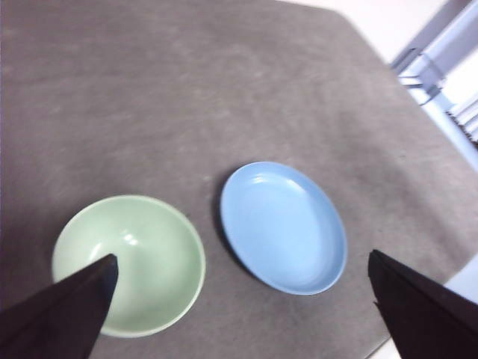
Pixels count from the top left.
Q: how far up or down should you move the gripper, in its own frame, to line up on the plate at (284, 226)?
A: down 16.4 cm
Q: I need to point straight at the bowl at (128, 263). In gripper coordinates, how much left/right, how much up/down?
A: left 12.5 cm; down 14.1 cm
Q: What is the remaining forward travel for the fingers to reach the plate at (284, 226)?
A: ~33.0 cm
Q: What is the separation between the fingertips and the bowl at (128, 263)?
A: ~27.8 cm
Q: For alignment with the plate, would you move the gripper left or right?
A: right
